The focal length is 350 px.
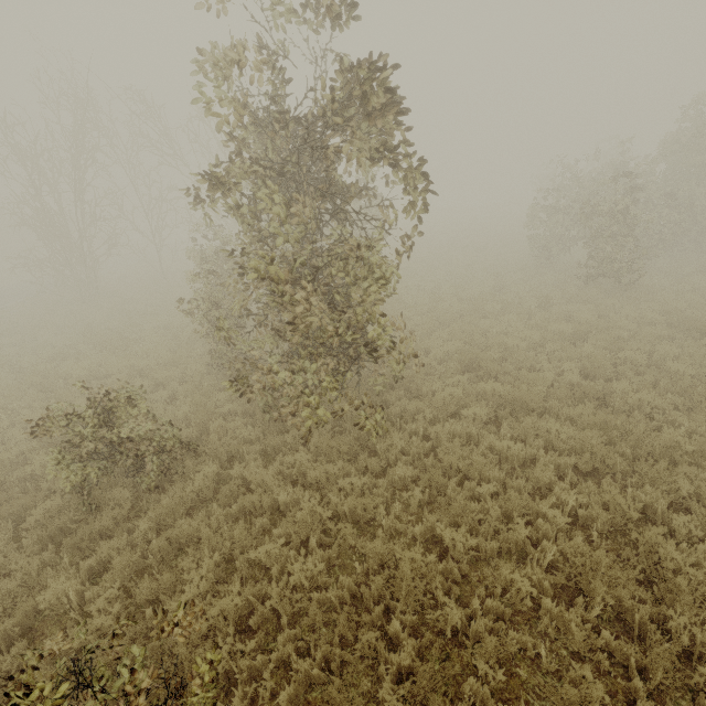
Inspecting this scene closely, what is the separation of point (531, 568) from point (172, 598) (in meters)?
4.84

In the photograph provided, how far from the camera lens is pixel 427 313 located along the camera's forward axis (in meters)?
14.4

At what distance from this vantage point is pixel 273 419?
816cm

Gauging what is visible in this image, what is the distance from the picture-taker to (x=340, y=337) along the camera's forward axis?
5609 mm

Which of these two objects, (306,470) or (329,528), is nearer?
(329,528)

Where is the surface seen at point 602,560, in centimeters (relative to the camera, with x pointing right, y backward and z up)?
(304, -430, -253)

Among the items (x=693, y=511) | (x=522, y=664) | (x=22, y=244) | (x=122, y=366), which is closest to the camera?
(x=522, y=664)

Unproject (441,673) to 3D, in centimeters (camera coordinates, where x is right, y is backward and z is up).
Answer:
(92, -366, -333)

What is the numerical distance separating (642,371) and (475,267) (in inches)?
480

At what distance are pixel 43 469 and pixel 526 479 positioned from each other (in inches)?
376

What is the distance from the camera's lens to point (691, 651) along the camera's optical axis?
397cm

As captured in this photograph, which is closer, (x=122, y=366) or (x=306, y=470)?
(x=306, y=470)

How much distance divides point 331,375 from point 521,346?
654 cm

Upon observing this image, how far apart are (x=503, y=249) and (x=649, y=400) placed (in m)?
20.0

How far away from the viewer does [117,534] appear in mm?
5820

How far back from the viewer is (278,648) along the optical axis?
4.22 metres

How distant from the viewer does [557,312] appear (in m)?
12.7

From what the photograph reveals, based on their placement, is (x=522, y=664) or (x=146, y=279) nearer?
(x=522, y=664)

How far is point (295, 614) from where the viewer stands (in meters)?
4.69

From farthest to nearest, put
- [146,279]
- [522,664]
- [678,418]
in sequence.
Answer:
[146,279], [678,418], [522,664]

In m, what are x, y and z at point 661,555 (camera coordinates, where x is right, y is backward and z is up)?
(3.99, -4.56, -2.62)

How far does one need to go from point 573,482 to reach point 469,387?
303 cm

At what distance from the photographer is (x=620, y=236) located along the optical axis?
44.0ft
